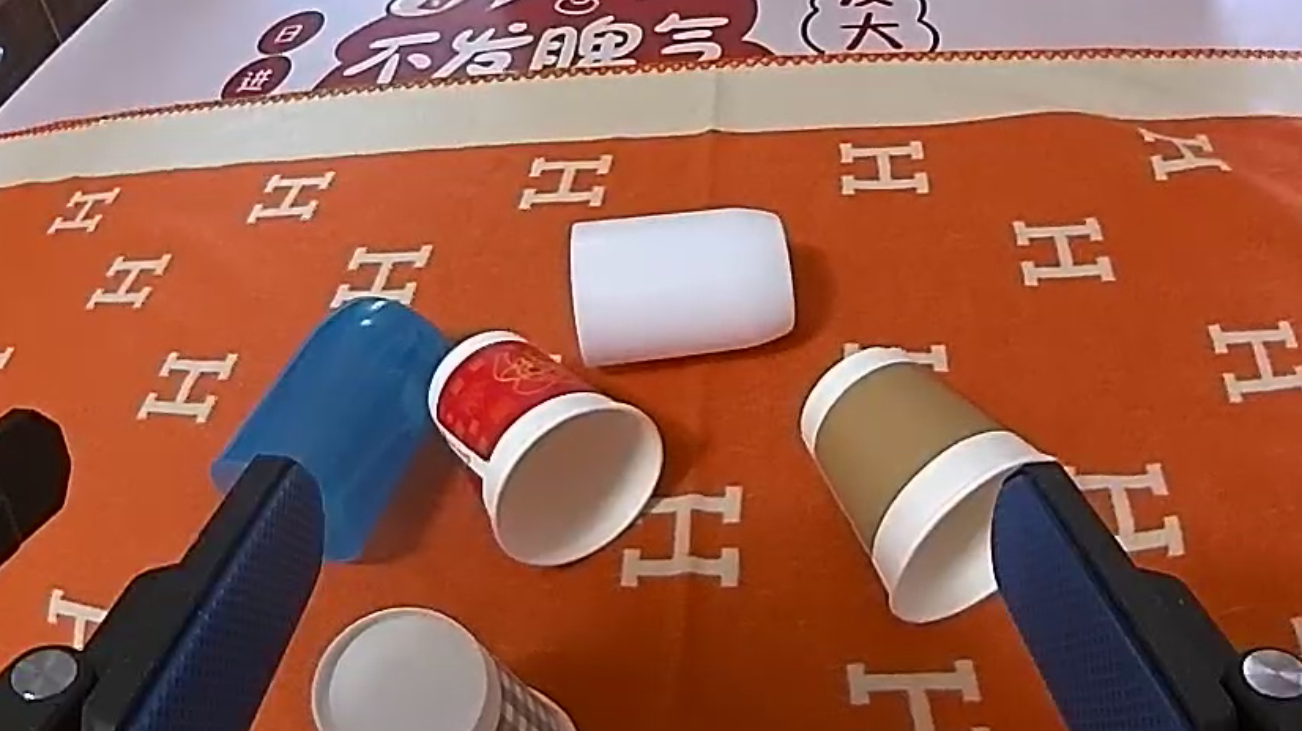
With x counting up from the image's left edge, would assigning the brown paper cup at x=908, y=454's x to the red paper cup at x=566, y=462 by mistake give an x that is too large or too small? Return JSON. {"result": "too large"}
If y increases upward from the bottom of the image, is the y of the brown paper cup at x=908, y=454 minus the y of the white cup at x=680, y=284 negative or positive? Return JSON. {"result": "negative"}
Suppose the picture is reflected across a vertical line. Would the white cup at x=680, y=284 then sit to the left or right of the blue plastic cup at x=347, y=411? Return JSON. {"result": "left"}
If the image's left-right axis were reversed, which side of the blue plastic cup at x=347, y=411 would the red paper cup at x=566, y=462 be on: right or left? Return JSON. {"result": "left"}
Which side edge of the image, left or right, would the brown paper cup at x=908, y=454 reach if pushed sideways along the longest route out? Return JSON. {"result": "left"}
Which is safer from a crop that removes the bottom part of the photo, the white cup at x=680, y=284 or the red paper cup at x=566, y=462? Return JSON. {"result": "the white cup"}
